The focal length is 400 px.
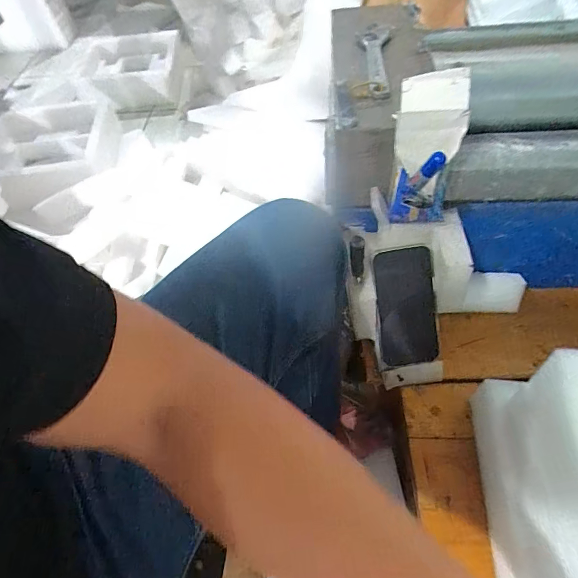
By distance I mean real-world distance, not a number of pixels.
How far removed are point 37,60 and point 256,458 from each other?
2545 millimetres

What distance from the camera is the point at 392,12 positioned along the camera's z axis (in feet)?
2.07

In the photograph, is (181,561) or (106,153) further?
(106,153)

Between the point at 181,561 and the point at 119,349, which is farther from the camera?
the point at 181,561

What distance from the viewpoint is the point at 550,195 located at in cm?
50.0

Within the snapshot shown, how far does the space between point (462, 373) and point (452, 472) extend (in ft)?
0.49

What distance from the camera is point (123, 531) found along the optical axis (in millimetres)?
344

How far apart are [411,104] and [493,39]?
13.57 inches

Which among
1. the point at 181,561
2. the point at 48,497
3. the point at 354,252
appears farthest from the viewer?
the point at 354,252

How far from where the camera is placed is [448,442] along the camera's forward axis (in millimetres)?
524

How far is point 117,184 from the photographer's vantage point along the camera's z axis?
3.697 ft

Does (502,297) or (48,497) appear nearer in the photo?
(48,497)

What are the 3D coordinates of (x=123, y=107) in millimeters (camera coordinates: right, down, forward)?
(-713, -785, 1739)

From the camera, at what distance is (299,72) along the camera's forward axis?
1237 millimetres

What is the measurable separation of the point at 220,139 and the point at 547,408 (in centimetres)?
129.3

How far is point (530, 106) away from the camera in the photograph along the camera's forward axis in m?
0.50

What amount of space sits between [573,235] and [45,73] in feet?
7.40

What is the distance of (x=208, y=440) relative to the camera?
0.23m

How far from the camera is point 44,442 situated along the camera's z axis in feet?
0.69

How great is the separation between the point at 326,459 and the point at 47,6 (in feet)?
9.23

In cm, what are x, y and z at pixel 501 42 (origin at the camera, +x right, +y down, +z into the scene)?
(32.8, -38.0, 62.1)

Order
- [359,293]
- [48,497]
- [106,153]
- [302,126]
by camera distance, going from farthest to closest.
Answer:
[106,153] → [302,126] → [359,293] → [48,497]

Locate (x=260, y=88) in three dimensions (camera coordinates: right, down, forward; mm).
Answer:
(-97, -683, 1369)
